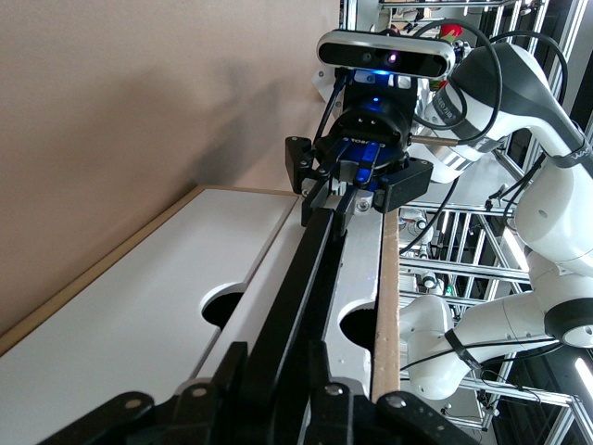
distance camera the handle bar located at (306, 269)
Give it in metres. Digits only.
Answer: 0.195
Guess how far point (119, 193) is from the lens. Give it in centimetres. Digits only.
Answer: 27.1
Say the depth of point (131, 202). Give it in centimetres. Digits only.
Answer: 28.4
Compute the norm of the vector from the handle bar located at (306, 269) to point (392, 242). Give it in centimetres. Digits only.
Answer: 10.9
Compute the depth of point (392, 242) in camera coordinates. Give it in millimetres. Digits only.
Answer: 279
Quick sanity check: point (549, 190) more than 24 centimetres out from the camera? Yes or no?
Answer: yes
